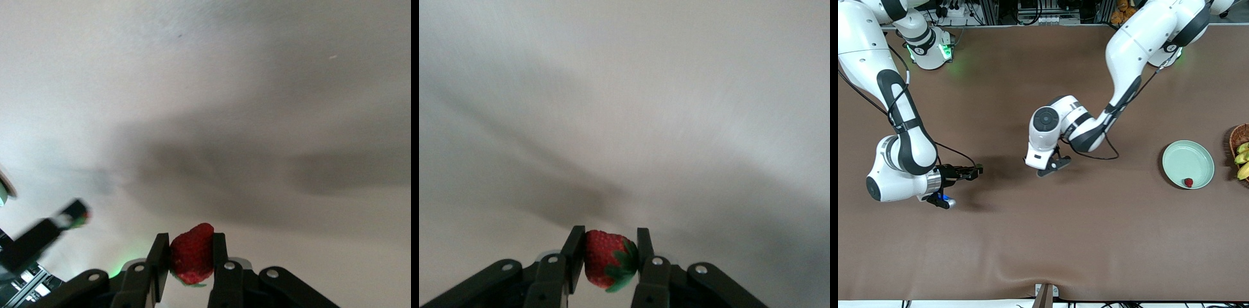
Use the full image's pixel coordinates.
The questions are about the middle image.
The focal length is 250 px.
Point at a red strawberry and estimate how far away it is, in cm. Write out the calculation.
Position in the image: (605, 258)
Edges: (608, 292), (613, 233)
Size in pixels = sqrt((613 - 608)^2 + (292 - 233)^2) = 59 px
Actual size: about 3.1 cm
Distance = focal length * actual size / size in pixels = 250 * 3.1 / 59 = 13.1 cm
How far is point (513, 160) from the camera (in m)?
0.188
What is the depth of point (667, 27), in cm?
17.7
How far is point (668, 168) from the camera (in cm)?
19.7
